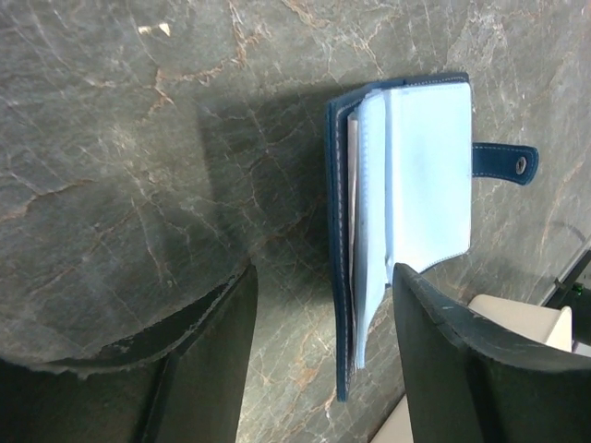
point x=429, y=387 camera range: 0.090 m
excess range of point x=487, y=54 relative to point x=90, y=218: 0.116 m
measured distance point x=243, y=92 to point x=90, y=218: 0.062 m
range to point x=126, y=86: 0.115 m
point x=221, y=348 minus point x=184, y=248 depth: -0.039 m
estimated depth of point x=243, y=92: 0.138 m
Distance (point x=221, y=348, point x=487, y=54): 0.231 m
